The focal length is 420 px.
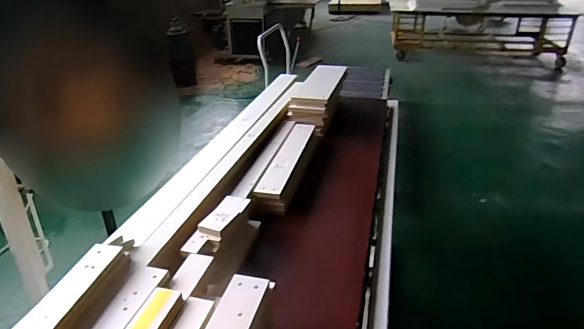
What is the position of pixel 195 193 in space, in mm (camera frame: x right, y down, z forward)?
(-261, 78, 1138)

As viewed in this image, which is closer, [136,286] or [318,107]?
[136,286]

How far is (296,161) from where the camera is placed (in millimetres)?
1349

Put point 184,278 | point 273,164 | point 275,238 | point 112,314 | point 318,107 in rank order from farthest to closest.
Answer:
point 318,107 → point 273,164 → point 275,238 → point 184,278 → point 112,314

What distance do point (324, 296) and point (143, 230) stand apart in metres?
0.44

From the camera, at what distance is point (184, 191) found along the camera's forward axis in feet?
3.79

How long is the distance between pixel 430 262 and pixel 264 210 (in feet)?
3.59

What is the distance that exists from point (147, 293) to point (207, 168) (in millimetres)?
523

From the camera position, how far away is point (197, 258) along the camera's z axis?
3.011 ft

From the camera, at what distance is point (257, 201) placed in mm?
1189

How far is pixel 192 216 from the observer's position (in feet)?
3.42

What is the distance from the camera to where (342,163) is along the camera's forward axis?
4.471ft

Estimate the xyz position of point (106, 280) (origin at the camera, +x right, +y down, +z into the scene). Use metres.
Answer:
(-0.356, 0.221, 0.807)

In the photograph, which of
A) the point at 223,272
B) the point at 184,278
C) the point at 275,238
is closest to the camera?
the point at 184,278

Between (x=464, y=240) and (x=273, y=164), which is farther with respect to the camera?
(x=464, y=240)

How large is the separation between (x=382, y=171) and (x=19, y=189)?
3.594ft

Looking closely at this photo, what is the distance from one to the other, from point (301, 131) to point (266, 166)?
0.903 feet

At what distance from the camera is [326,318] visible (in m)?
0.84

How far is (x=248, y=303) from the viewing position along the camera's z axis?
752mm

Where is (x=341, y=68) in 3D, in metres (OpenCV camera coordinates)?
(0.225, -0.433, 1.936)

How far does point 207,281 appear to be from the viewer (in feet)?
3.03

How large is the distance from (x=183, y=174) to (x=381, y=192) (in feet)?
2.07

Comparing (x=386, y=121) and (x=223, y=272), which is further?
(x=386, y=121)
